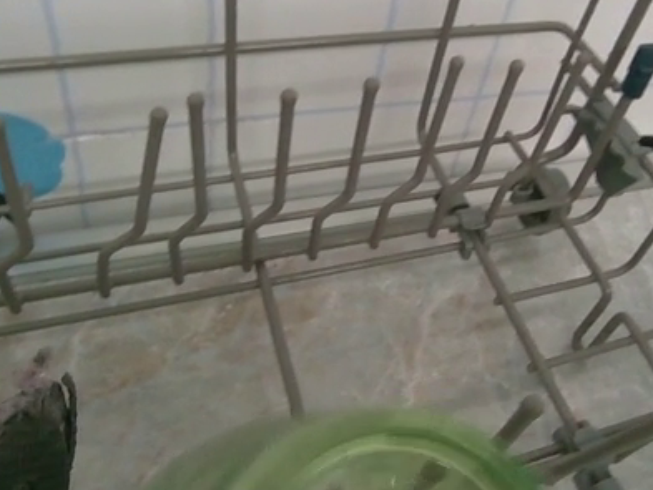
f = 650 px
Seen from the camera, which is farther off, the surface at (439, 336) or the surface at (68, 464)?
A) the surface at (68, 464)
B) the surface at (439, 336)
-> B
quick q: the surface at (183, 68) farther from cam than the surface at (559, 447)?
A) No
B) Yes
-> B
how far the surface at (12, 138) from the surface at (183, 68)
A) 13.6 cm
B) 7.8 cm
-> B
How far is the surface at (70, 210) from me, looking through this camera?
A) 18.9 cm
B) 48.0 cm
C) 30.1 cm
-> C
